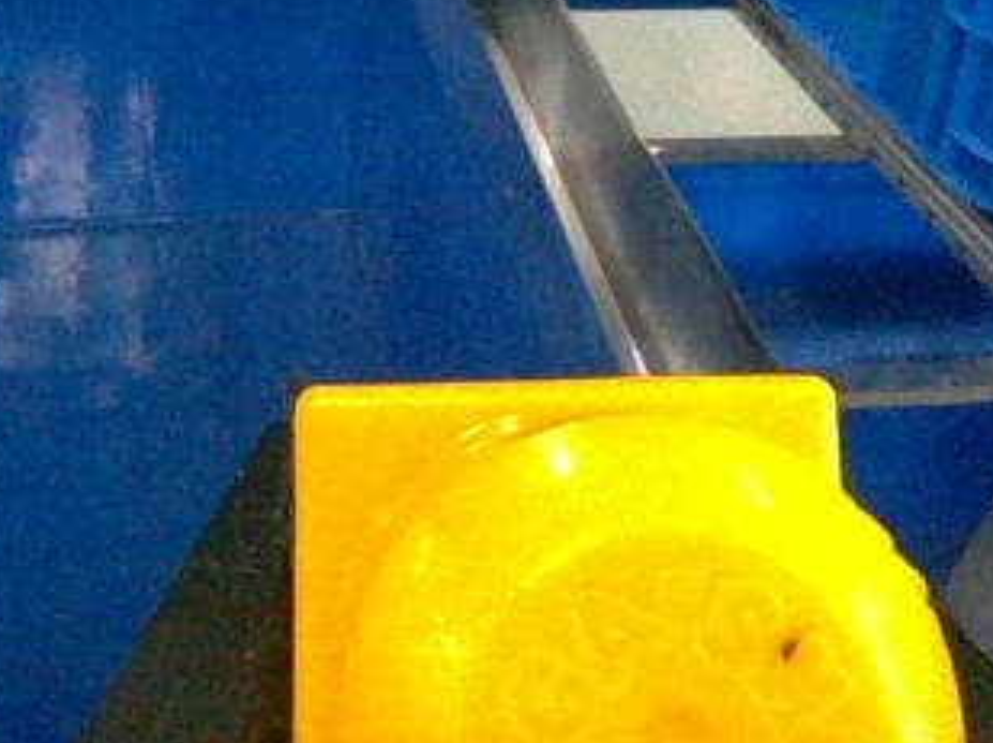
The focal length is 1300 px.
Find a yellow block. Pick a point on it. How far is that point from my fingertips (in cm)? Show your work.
Where the fingertips would meet: pixel (499, 478), depth ≈ 10.0 cm
Yellow block: pixel (621, 673), depth ≈ 6.1 cm
Ahead = object depth − fingertip depth = 6.1 − 10.0 = -3.9 cm
Right of the fingertips ≈ 0.2 cm
Down from the fingertips ≈ 0.0 cm
Total distance = √(ahead² + right² + down²) = √((-3.9)² + 0.2² + 0.0²) = 3.9 cm
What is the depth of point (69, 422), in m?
0.494
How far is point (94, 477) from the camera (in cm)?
47.2
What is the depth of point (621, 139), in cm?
66.1
